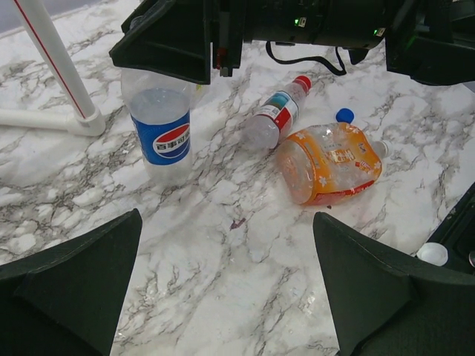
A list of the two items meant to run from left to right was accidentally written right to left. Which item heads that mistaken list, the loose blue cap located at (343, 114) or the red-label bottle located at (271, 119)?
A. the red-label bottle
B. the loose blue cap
B

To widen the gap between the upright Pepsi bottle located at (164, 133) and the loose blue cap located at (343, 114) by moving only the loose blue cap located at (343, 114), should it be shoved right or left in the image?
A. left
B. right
B

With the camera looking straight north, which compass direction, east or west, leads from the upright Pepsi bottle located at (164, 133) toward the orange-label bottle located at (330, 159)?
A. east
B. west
A

